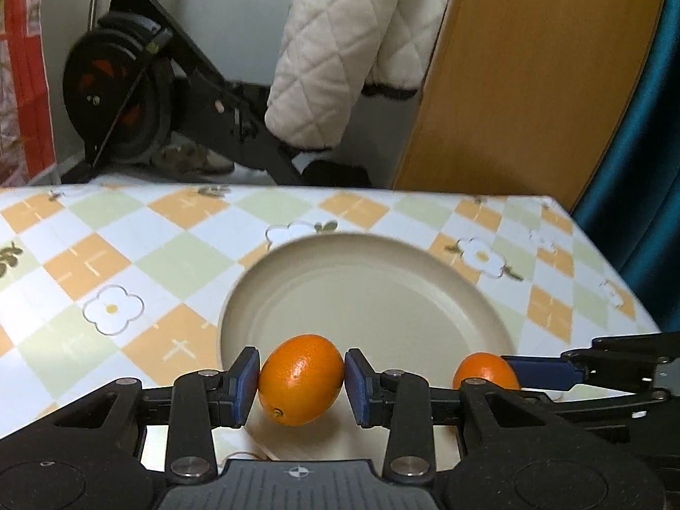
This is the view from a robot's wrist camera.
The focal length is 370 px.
Question: Grasp planning: width of the orange at 301,378, in m? Number only.
Answer: 0.039

Question: So how far is the beige plate at 381,296 from the wooden board at 545,39, in m? Number only.
Answer: 0.448

Question: The beige plate at 381,296 and the orange at 301,378: which is further from the camera?
Answer: beige plate

